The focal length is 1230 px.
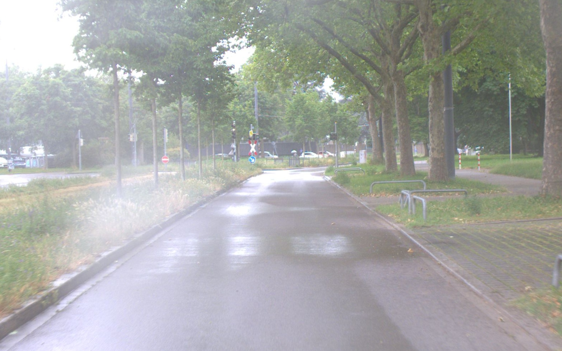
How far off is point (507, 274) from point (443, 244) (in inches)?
153

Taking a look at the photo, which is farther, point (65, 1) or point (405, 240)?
point (65, 1)

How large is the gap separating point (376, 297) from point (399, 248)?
5.51 metres

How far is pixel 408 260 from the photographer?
649 inches

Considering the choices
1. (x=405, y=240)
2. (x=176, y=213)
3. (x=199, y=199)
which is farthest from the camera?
(x=199, y=199)

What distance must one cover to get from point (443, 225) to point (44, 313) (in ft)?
37.8

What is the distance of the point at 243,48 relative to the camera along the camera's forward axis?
152 ft

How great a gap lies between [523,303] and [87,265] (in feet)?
17.5

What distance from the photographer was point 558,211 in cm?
2443

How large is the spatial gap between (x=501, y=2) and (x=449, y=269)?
15919 millimetres

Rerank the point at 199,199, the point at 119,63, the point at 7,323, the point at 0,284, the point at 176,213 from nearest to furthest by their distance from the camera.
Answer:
the point at 7,323 < the point at 0,284 < the point at 119,63 < the point at 176,213 < the point at 199,199

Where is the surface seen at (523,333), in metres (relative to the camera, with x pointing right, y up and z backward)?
(2.01, -1.31, -10.22)

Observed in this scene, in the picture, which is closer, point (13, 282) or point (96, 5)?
point (13, 282)

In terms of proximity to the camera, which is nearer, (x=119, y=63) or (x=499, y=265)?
(x=499, y=265)

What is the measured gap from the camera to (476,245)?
694 inches

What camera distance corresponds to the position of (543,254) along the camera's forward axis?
16131mm

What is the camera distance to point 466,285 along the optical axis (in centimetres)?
1362

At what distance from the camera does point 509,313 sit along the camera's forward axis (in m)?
11.3

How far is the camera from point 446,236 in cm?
1931

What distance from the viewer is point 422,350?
9443 mm

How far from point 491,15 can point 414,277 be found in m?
19.1

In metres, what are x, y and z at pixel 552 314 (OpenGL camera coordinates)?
(2.35, -1.20, -10.66)

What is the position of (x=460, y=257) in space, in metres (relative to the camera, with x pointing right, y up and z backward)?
(2.37, -1.08, -16.29)
